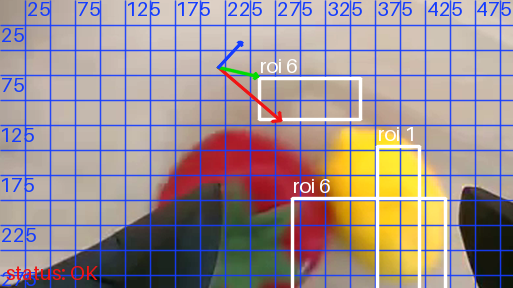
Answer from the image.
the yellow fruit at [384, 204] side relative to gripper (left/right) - right
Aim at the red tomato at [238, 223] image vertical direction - down
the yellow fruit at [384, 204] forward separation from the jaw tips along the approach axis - 4.3 centimeters
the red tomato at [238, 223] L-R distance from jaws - 3.4 centimeters to the left
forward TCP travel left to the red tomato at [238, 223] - 2.7 centimeters
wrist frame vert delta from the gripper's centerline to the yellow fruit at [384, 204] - 2.8 centimeters down
